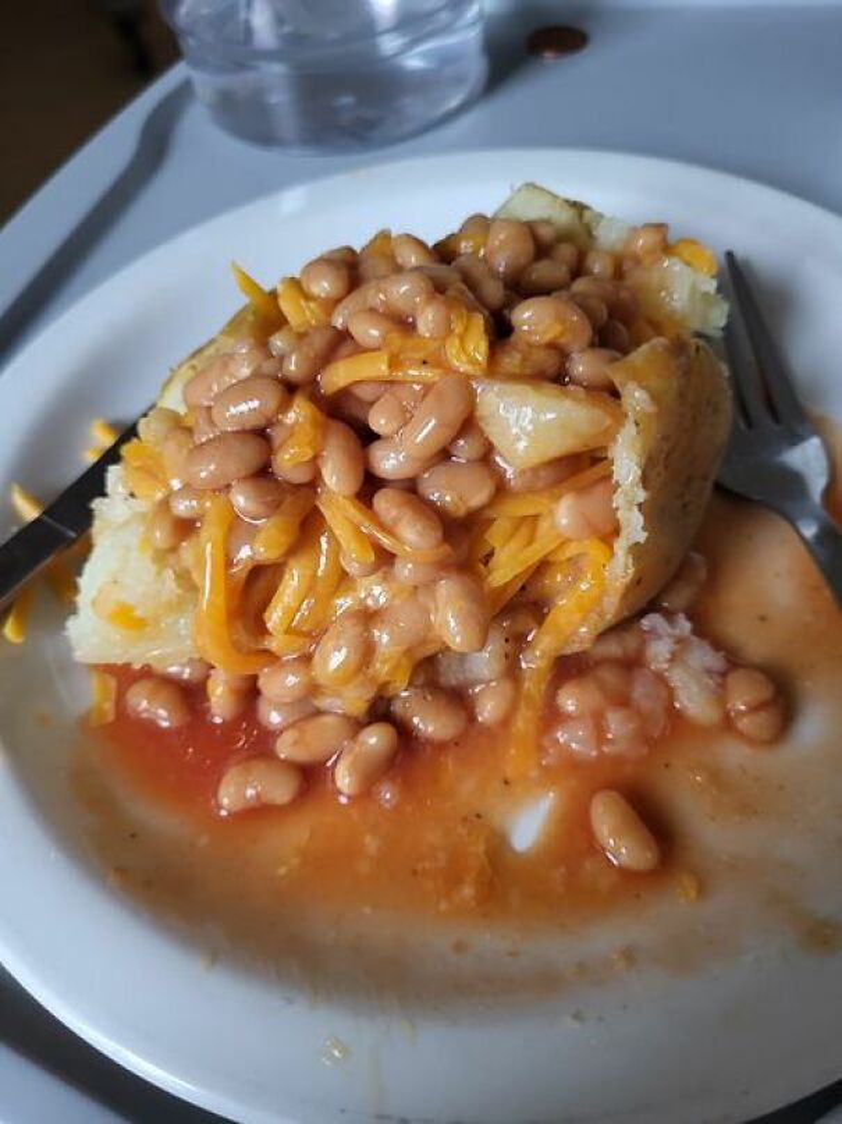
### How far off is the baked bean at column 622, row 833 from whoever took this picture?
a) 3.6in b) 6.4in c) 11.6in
c

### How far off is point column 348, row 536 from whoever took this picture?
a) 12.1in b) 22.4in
a

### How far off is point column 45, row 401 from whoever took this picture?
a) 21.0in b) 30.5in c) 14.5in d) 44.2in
c

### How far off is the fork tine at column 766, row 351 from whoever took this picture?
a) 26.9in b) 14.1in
b

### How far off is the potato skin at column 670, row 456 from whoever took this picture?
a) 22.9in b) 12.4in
b

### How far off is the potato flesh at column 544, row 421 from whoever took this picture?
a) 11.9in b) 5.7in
a

